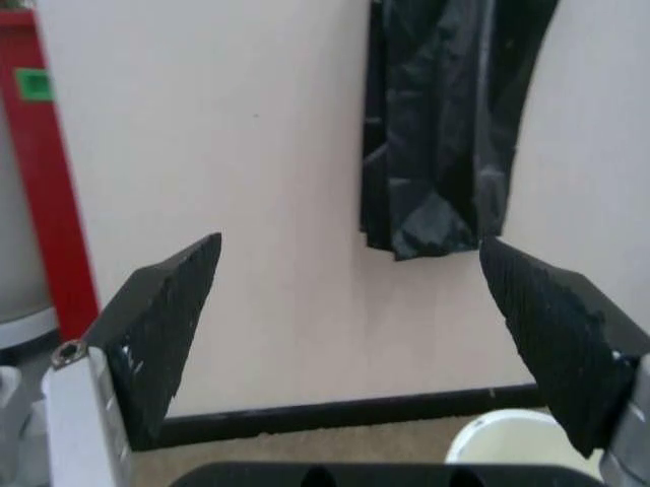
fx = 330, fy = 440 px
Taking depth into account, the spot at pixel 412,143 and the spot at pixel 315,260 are 23.2 cm apart.
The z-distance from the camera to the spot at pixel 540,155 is 58.1 cm.
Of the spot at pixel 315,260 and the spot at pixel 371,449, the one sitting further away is the spot at pixel 371,449.
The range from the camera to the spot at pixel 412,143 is 44.4 cm.
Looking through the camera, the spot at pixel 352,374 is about 68.2 cm away.
